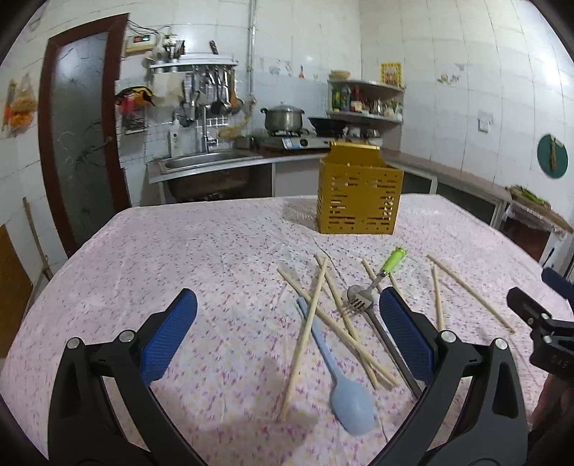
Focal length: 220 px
Ranking point (x=150, y=103) and the yellow holder at (x=358, y=195) by depth, the farther comes out as point (x=150, y=103).
The z-distance from the camera to the fork at (x=358, y=303) is 25 cm.
From the look of it, the table at (x=151, y=251) is 34 cm from the camera.
Seen from the camera, the blue spoon at (x=350, y=397) lies at a depth of 14 cm.
